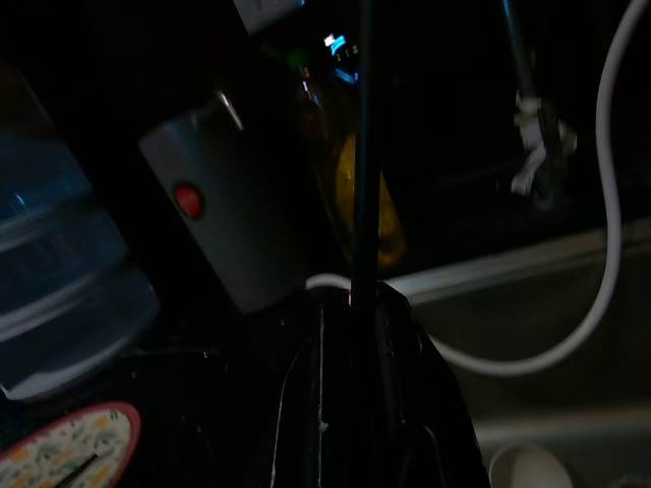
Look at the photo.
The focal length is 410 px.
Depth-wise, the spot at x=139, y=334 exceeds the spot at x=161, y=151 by 14.0 cm.
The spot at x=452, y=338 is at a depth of 43.9 cm.
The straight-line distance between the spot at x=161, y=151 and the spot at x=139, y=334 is 28.7 cm.
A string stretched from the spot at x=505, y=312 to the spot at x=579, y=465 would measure 15.4 cm.
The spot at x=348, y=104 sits 43.8 cm from the camera.
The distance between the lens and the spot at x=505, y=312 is 41.8 cm.
